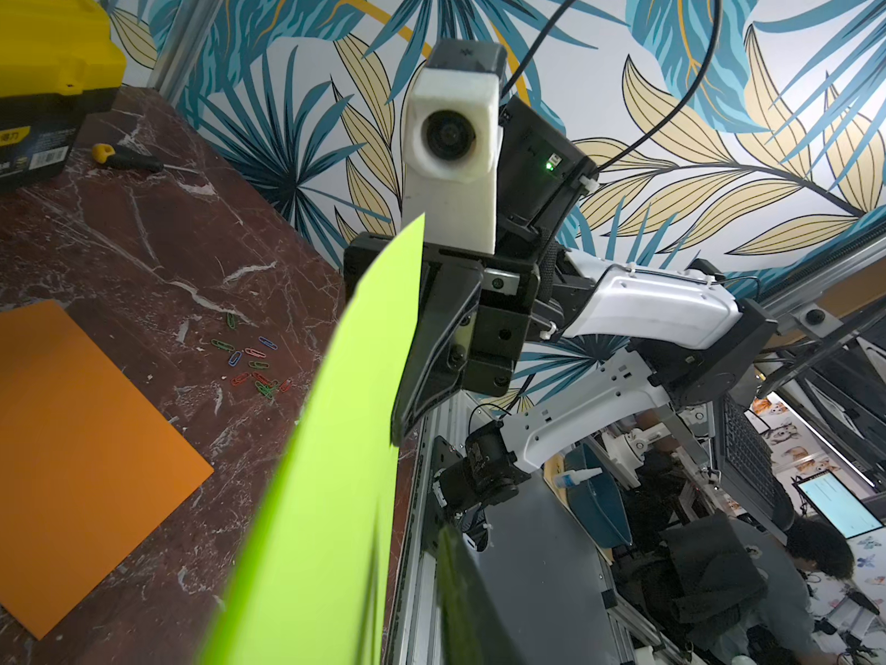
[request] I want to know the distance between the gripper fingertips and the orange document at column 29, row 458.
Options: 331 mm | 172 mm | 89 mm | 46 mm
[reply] 331 mm
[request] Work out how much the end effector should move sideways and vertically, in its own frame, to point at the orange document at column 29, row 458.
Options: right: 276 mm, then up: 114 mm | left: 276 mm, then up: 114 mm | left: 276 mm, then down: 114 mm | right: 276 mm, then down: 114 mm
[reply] left: 276 mm, then down: 114 mm
